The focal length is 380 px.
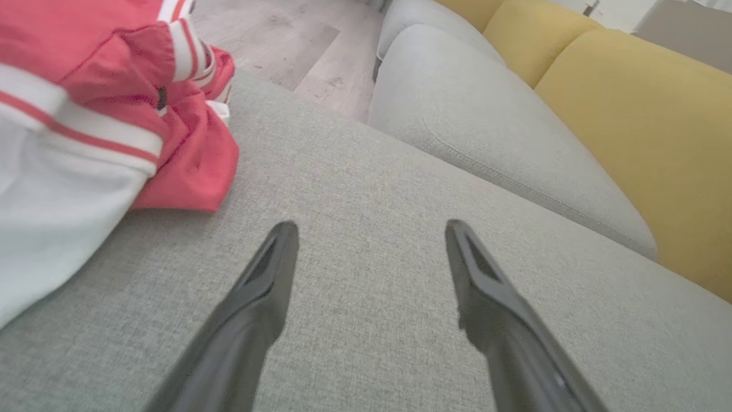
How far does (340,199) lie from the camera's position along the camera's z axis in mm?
265

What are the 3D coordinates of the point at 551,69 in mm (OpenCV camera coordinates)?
(761, -561, 1520)

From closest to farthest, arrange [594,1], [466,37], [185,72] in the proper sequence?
[185,72] → [466,37] → [594,1]

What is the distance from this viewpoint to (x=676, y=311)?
0.375 m

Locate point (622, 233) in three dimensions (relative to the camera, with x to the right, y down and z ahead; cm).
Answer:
(46.1, 5.0, 66.2)

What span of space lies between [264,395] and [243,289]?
0.094 m

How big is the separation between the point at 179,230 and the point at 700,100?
3.633ft

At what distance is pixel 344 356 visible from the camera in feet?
0.583

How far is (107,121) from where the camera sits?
0.144 meters

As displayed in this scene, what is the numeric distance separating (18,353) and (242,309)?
0.113 meters

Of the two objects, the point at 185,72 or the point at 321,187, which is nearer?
the point at 185,72

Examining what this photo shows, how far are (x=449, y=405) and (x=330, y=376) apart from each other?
6.2 centimetres

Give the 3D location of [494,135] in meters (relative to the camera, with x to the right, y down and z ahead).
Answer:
(0.228, -0.126, 0.666)

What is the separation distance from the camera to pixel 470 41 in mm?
1612

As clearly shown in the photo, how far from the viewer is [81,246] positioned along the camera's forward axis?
0.143 meters

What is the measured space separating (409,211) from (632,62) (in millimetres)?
1191

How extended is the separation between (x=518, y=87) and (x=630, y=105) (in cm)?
31.1

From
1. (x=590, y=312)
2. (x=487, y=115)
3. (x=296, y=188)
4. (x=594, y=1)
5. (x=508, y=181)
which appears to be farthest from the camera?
(x=594, y=1)

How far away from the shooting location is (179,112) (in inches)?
7.85

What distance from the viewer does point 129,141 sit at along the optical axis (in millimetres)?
149

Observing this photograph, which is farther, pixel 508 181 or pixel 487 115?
pixel 487 115

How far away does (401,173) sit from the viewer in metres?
0.343

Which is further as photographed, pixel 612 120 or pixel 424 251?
pixel 612 120
